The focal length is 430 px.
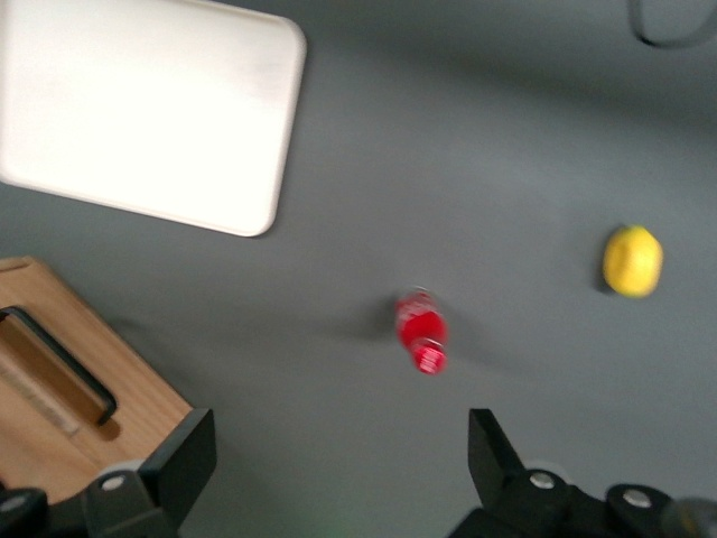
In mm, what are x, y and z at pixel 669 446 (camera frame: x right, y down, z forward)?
(434, 252, 607)

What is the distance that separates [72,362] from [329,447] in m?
0.352

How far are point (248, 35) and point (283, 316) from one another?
36.1 cm

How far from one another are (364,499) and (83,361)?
43.3 cm

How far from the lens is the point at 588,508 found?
3.69 inches

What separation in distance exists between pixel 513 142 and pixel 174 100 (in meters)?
0.433

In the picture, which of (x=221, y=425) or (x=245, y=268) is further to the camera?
(x=221, y=425)

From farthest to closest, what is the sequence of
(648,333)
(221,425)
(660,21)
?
(221,425)
(648,333)
(660,21)

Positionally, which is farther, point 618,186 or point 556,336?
point 556,336

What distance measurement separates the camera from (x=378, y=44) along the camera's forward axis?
524 millimetres

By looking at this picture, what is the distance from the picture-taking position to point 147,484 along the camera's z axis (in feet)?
0.342

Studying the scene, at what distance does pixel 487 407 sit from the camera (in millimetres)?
607

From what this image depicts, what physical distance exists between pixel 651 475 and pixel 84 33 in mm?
972

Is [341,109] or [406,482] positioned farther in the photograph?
[406,482]

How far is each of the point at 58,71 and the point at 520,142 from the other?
1.946 ft

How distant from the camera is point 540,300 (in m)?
0.576

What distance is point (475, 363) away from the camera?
0.596m

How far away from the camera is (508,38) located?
51.8 centimetres

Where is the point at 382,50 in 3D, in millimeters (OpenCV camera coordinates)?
(23, -268, 526)

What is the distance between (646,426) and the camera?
60.3 cm

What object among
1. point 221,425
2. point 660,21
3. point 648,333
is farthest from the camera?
point 221,425

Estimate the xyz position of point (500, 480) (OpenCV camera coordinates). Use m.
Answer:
(0.033, 0.052, 0.105)

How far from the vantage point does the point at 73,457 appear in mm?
436
